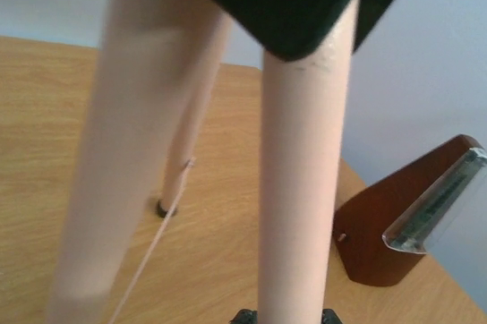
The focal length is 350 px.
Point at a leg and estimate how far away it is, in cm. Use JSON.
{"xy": [305, 89], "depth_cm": 5.1}
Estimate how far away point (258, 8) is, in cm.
4.7
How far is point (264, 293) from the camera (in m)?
0.068
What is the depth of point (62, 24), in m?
0.431
